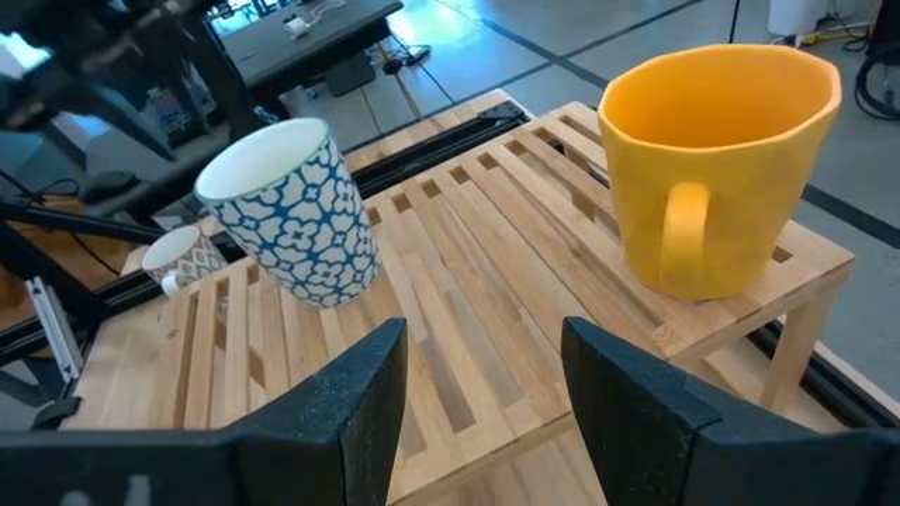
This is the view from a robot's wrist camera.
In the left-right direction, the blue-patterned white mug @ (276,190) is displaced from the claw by 10 cm left.
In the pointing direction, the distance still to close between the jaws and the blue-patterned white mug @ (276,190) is 14 cm.
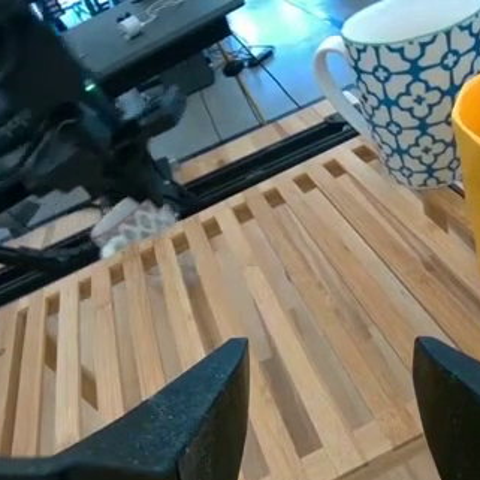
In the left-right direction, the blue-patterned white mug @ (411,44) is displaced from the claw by 5 cm right.
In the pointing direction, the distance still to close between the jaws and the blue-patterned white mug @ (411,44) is 18 cm.
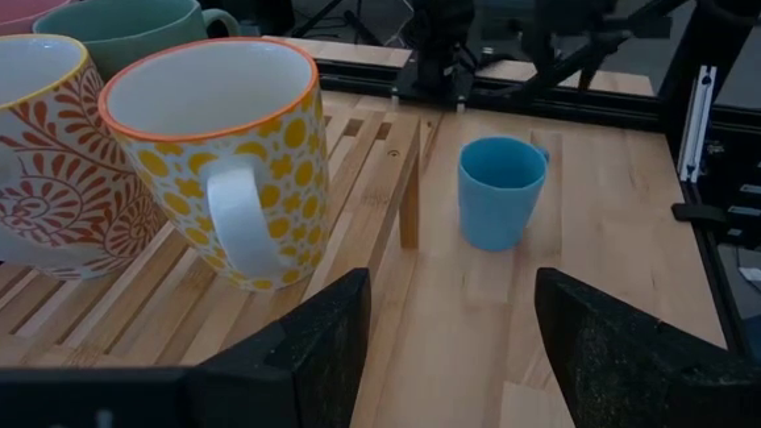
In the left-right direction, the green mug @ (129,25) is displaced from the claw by 21 cm left.
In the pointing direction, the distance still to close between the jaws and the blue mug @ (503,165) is 36 cm.
